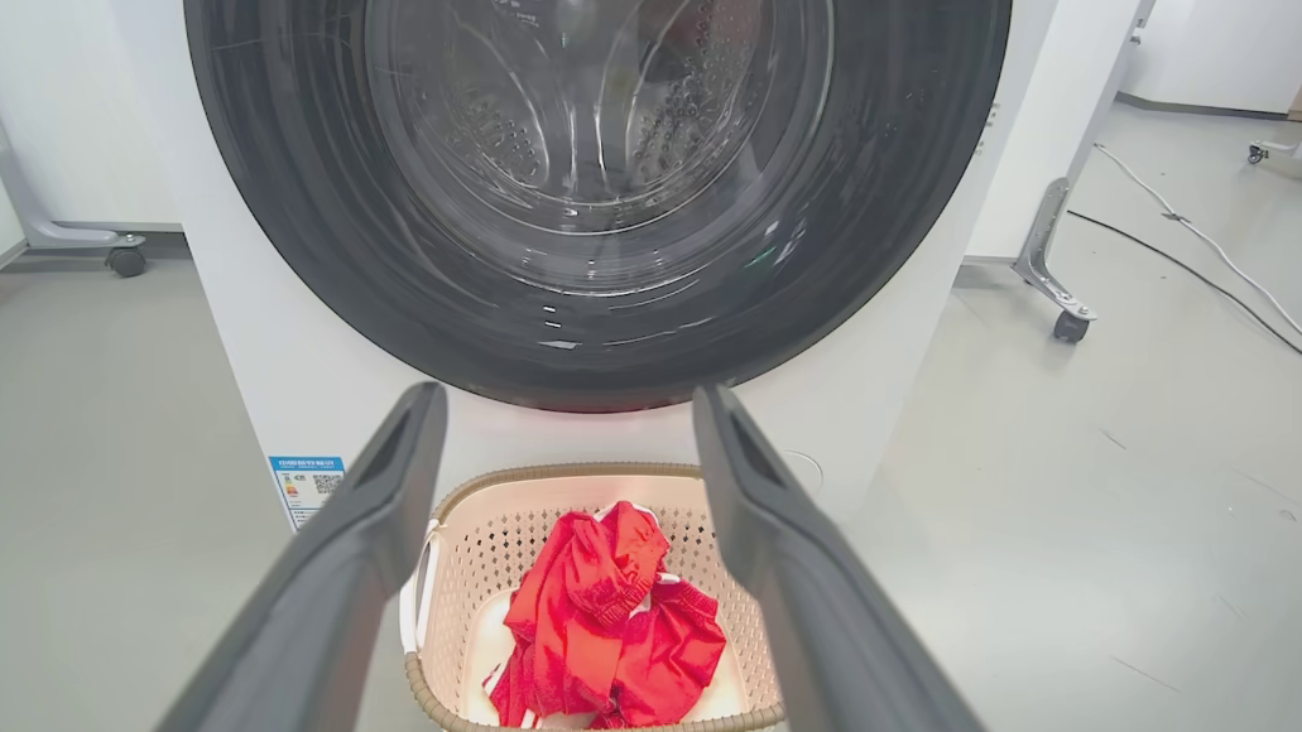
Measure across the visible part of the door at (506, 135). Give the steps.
True size ≈ 45.4 cm
Endpoints: (216, 135), (976, 135)
Size in the image = 976 − 216 = 760 px
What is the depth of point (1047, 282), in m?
1.055
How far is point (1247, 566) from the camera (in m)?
0.639
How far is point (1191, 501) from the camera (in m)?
0.715
